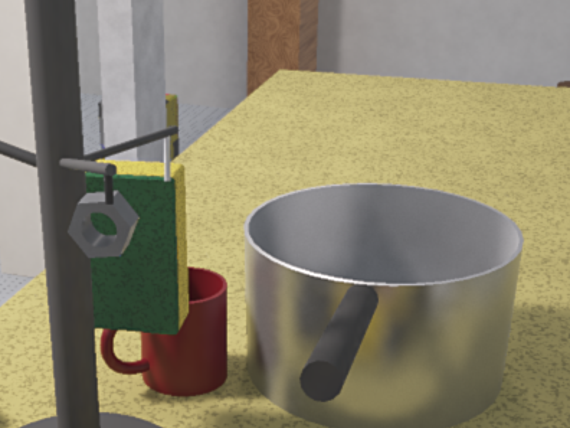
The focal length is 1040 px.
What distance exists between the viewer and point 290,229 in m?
0.85

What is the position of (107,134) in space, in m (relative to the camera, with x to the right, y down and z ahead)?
(-0.314, -0.141, 1.831)

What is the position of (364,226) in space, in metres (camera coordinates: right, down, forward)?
(0.066, 0.011, 0.878)

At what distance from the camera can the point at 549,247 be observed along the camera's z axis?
1.05 m

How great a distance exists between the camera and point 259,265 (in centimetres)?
73.3

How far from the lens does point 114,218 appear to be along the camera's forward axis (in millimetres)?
446

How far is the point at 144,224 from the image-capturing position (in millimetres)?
659

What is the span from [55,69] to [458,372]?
350 mm

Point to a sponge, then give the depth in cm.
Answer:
(151, 252), 66.5 cm

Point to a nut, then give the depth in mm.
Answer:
(91, 237), 457 mm

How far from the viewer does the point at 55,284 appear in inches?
23.17

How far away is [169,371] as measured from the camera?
75.8 centimetres

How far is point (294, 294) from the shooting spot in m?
0.71
